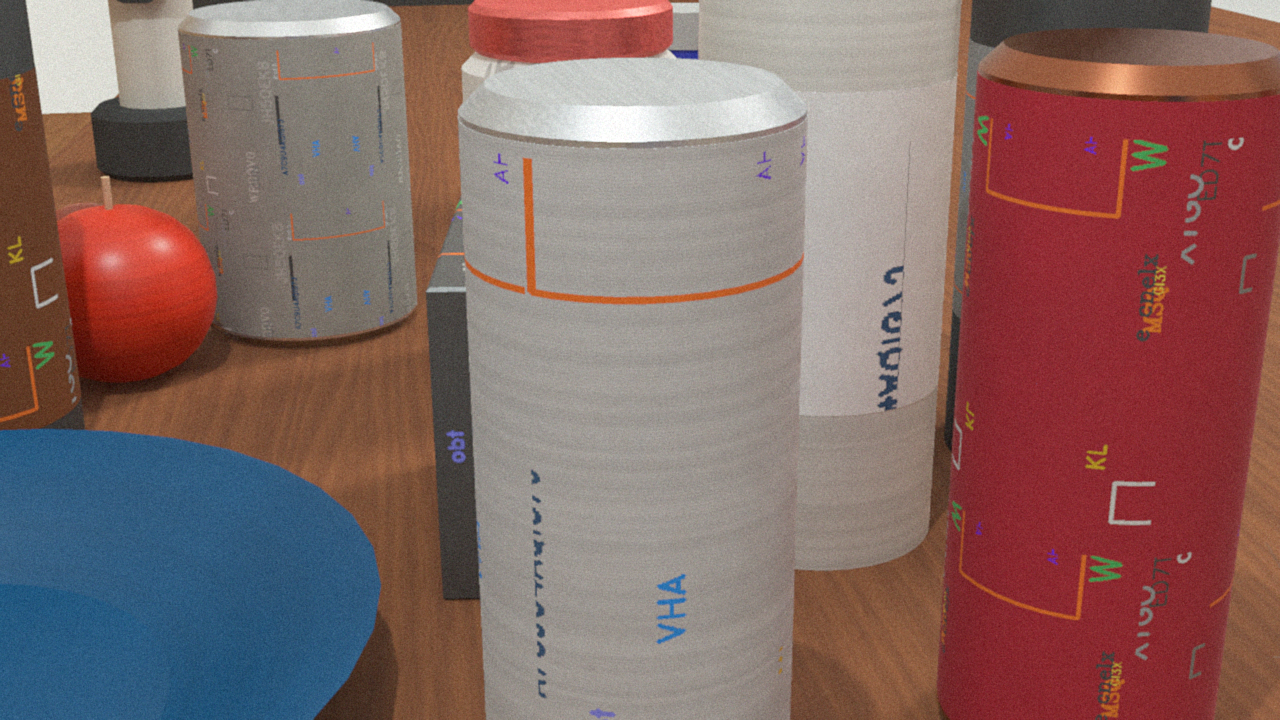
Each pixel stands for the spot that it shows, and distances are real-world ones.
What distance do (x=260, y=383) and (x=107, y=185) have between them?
7.8 cm

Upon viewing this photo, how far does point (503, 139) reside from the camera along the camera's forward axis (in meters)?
0.216

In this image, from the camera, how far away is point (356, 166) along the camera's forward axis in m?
0.511

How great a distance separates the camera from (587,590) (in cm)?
23.3

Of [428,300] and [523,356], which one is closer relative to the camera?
[523,356]

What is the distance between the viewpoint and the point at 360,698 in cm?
31.8

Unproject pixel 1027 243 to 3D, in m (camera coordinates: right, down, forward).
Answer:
(0.065, -0.020, 0.257)

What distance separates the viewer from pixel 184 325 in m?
0.481

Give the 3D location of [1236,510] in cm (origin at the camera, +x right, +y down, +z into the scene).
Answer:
(10.7, 2.7, 27.4)

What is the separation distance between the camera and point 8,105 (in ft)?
1.295

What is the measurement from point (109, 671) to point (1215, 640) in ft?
0.722

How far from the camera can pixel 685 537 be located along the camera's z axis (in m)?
0.230

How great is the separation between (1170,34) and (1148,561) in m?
0.094

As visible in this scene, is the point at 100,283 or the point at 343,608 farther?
the point at 100,283

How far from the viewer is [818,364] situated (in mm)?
352

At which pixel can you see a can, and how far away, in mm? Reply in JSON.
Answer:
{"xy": [1107, 371], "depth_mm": 256}

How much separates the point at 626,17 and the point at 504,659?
0.832 ft

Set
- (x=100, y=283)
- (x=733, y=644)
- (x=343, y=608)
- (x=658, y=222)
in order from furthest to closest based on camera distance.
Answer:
(x=100, y=283) > (x=343, y=608) > (x=733, y=644) > (x=658, y=222)
